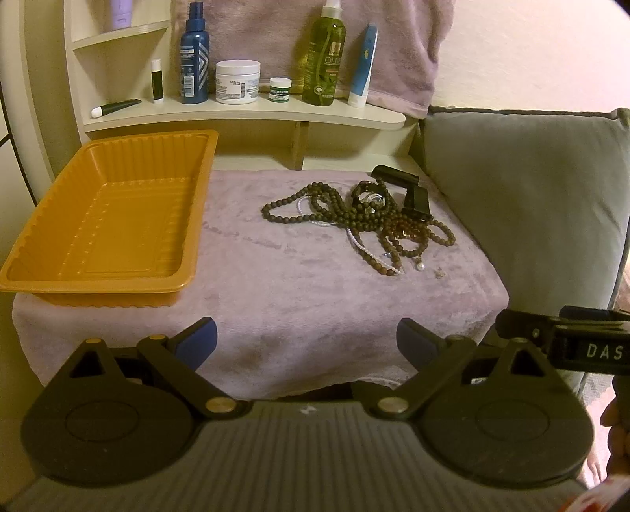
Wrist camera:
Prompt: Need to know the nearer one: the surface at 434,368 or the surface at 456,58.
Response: the surface at 434,368

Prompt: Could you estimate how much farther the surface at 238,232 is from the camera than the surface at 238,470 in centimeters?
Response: about 29 centimeters

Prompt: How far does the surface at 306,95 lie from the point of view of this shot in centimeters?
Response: about 39 centimeters

